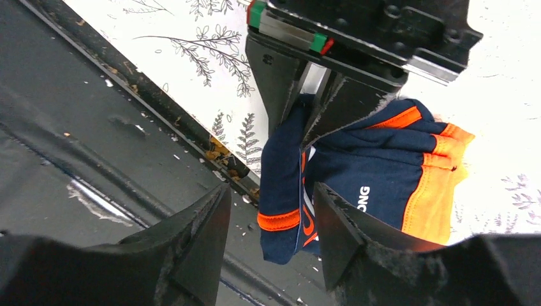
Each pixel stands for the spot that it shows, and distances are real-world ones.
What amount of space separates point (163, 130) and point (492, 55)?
244 millimetres

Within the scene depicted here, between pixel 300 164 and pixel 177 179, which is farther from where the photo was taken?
pixel 177 179

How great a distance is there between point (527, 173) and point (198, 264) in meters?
0.29

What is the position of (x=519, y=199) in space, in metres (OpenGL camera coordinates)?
(0.218, -0.039, -0.241)

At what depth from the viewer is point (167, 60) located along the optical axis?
168 millimetres

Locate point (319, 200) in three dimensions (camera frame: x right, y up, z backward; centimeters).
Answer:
(2.1, -2.0, -12.6)

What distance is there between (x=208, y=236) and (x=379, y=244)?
5.6 centimetres

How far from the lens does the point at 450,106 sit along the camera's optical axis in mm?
208

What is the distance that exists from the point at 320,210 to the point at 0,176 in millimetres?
189

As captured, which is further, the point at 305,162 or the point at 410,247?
the point at 305,162

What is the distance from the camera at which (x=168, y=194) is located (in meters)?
0.19

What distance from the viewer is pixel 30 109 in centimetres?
16.1

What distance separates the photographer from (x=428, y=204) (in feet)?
0.59

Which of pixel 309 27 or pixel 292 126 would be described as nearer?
pixel 309 27

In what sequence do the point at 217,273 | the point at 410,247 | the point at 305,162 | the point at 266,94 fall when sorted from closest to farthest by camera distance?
the point at 410,247
the point at 217,273
the point at 266,94
the point at 305,162

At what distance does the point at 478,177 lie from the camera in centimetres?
22.8

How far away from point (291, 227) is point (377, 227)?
79 mm

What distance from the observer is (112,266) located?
4.6cm

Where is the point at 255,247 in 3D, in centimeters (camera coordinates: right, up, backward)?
(-1.3, -6.9, -20.7)

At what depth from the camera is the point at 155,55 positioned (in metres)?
0.17

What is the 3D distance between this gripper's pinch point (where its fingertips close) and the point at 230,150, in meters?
0.05

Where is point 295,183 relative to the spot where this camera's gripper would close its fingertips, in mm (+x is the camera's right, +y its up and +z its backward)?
(14, 3, -7)

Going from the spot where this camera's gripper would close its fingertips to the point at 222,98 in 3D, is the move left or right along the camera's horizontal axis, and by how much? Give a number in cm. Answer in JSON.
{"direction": "left", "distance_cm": 3.2}

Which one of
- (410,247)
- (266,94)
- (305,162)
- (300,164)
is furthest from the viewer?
(305,162)

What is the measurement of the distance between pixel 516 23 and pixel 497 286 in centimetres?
25.7

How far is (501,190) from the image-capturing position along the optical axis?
23.6cm

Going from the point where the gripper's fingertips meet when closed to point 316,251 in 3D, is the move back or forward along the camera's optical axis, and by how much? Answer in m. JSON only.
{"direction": "forward", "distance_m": 0.043}
